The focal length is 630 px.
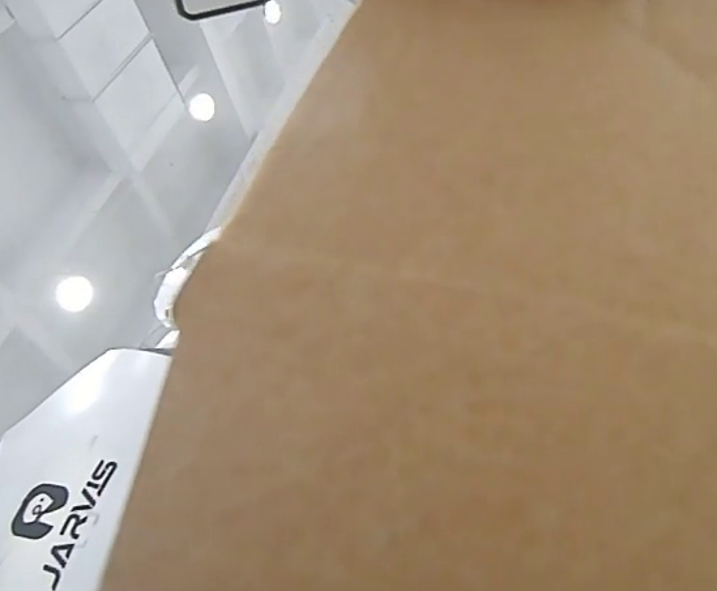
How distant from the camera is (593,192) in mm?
70

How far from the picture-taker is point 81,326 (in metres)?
4.794

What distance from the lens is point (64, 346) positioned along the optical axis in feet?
15.444

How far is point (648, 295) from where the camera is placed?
0.201ft

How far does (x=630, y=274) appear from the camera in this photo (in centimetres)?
6.3

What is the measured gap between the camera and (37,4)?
4.103 metres

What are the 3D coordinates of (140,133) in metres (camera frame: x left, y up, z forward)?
(1.564, 1.184, 4.793)

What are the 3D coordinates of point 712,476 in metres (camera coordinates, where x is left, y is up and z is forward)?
(-0.030, -0.016, 0.051)

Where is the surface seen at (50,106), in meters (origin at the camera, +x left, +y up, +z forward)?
(2.073, 1.293, 4.555)

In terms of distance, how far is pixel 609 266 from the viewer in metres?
0.064

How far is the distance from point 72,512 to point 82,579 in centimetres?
3.9

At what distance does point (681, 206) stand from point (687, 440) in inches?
1.12

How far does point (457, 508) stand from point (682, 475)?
0.020 metres

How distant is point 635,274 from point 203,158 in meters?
5.542

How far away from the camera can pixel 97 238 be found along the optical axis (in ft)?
15.763

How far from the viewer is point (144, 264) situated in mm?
5104

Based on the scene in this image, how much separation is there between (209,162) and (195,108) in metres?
0.443
